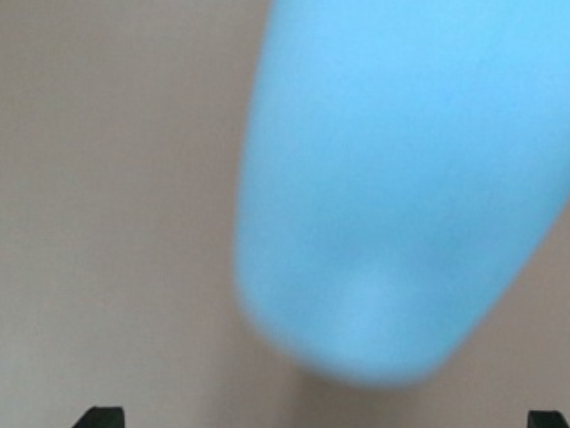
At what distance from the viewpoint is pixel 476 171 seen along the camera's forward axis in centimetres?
19.0

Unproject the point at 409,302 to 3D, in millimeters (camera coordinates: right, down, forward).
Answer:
(41, 29, 221)

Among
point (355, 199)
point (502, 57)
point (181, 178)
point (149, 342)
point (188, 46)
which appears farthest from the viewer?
point (188, 46)

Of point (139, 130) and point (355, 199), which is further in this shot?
point (139, 130)

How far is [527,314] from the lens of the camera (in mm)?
593

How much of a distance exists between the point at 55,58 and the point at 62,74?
1.5cm

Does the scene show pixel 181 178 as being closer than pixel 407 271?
No

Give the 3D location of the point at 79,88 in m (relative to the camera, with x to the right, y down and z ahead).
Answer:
(-0.165, -0.103, 0.570)

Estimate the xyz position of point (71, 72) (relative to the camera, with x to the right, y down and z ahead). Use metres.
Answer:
(-0.173, -0.116, 0.573)

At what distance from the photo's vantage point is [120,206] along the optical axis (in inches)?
21.60

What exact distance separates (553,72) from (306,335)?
0.121 meters

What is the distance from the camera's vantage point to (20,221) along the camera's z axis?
0.529m

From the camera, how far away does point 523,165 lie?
189 millimetres

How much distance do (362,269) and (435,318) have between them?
31 millimetres

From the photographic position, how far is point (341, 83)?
0.192 meters

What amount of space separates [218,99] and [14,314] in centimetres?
23.1

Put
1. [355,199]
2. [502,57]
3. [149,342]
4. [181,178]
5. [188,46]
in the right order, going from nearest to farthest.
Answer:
[502,57] → [355,199] → [149,342] → [181,178] → [188,46]

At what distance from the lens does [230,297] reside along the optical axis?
0.544 m

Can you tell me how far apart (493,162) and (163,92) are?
0.438m

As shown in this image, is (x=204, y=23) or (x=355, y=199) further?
(x=204, y=23)

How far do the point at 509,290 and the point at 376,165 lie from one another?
44.4 cm

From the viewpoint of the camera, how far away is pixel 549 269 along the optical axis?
0.613 meters

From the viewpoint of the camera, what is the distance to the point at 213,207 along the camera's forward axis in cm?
56.4
